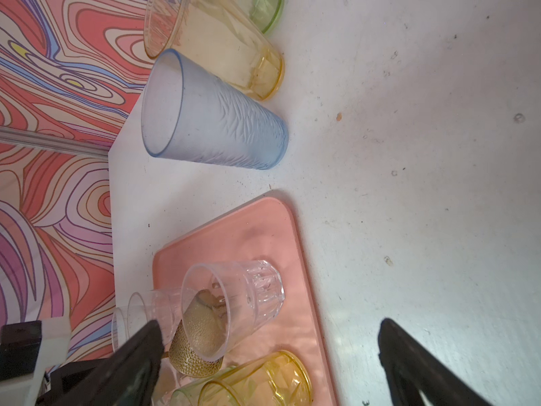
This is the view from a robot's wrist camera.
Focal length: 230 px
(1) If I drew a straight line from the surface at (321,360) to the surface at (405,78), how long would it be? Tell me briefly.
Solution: Straight line: 25.4 centimetres.
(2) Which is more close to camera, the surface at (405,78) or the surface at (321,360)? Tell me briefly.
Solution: It's the surface at (405,78).
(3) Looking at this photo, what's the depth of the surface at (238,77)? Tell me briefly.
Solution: 24.6 centimetres, roughly.
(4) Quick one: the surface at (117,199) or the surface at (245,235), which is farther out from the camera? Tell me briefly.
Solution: The surface at (117,199) is further.
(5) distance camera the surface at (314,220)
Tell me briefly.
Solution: Somewhere near 24.5 centimetres.
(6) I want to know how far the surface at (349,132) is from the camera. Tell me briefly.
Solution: The camera is 22.4 centimetres from the surface at (349,132).
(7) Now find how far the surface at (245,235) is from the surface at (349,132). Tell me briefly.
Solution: Estimated: 17.8 centimetres.
